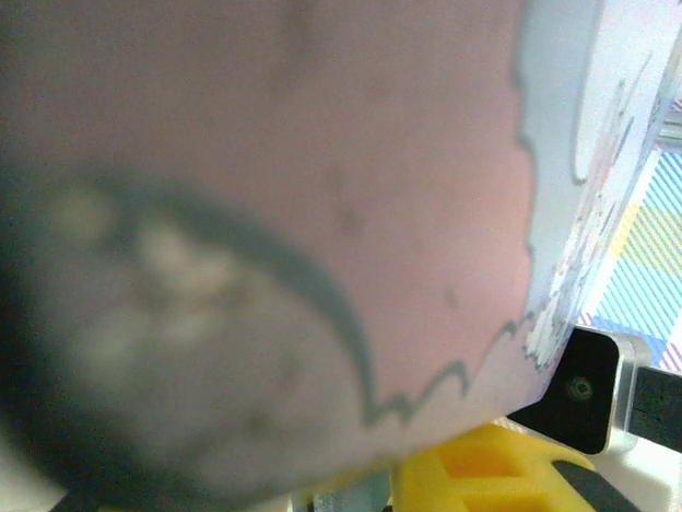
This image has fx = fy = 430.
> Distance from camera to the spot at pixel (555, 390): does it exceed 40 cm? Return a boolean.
False
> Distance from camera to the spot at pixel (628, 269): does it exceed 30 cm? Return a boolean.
True
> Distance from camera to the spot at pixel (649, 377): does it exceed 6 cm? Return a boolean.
True
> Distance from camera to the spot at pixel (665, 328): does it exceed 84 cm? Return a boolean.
False
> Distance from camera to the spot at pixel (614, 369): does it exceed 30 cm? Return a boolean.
False
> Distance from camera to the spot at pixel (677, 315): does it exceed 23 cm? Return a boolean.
True
